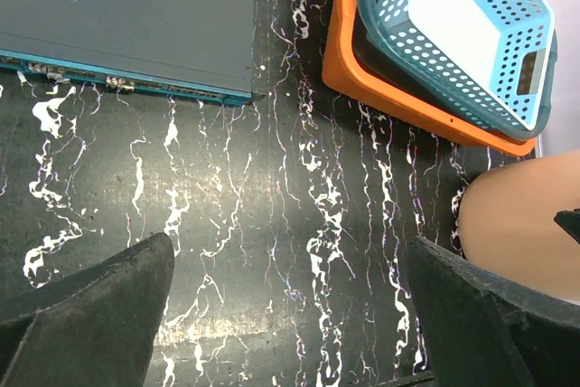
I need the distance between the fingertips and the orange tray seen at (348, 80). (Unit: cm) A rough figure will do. About 39 cm from the orange tray.
